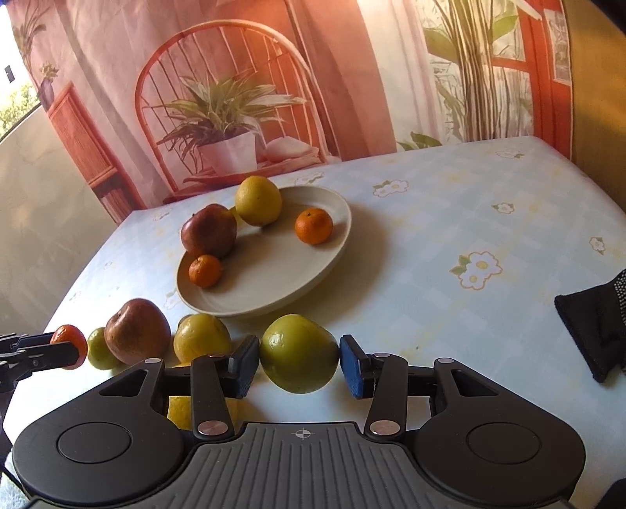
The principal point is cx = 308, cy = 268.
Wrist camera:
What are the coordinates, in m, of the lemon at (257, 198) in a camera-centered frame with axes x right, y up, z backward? [-0.046, 0.084, -0.314]
